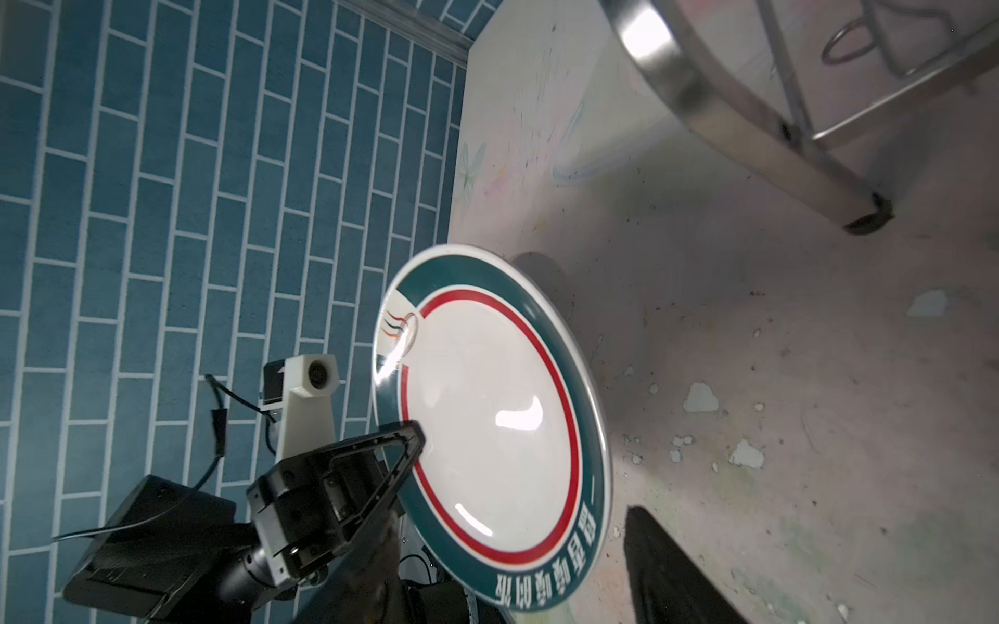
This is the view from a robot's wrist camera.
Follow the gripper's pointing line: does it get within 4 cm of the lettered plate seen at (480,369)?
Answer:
yes
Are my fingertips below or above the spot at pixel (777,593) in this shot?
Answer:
above
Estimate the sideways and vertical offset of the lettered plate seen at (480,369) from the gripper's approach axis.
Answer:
1.5 cm to the left / 2.3 cm down
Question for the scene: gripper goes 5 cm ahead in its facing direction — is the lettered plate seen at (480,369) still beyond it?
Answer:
yes
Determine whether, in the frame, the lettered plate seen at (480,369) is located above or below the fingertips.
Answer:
above
